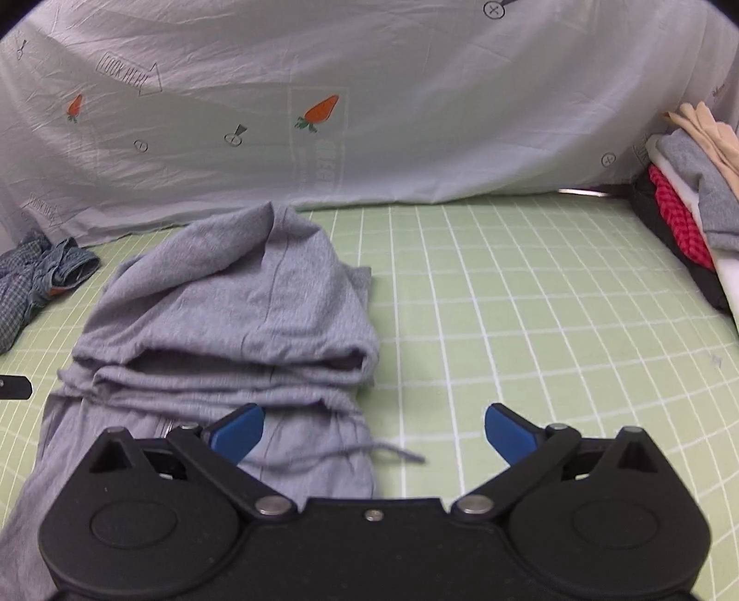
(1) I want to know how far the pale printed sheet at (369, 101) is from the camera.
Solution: About 38.4 centimetres.
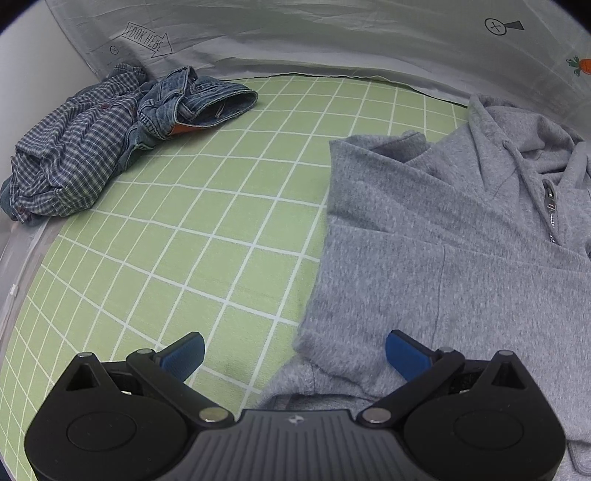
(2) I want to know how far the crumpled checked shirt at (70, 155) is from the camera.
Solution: About 23.3 centimetres.
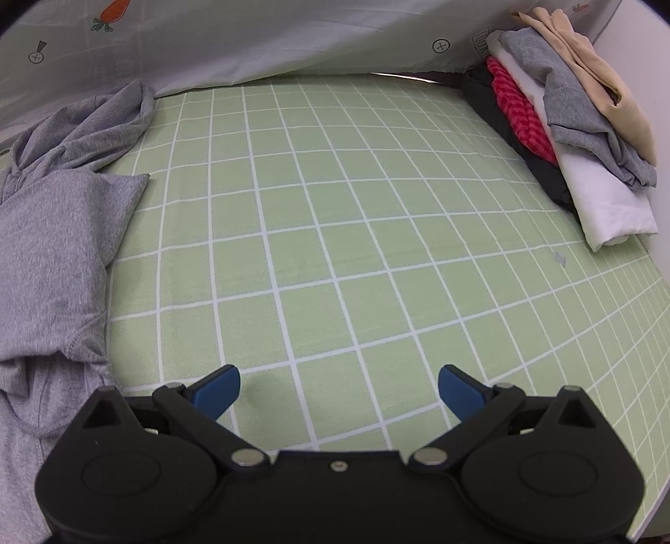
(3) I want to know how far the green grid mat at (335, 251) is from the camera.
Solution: About 21.5 centimetres.
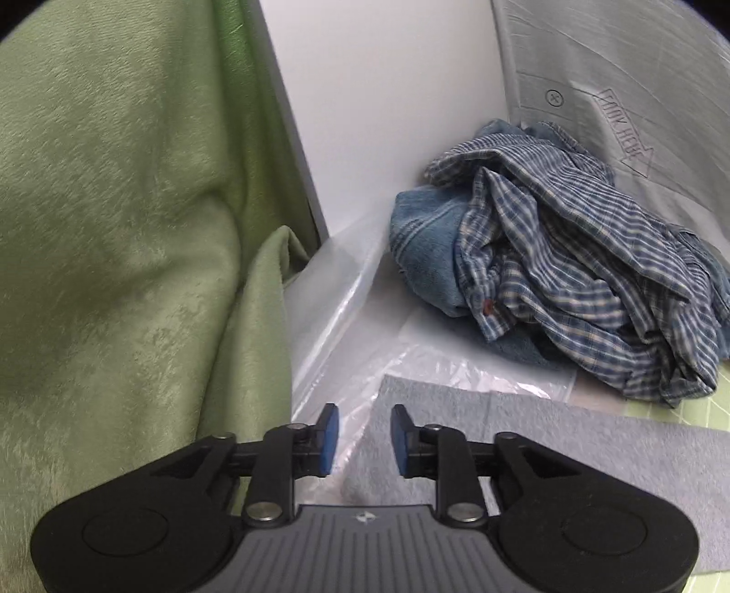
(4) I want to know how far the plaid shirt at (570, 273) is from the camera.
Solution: About 23.1 centimetres.
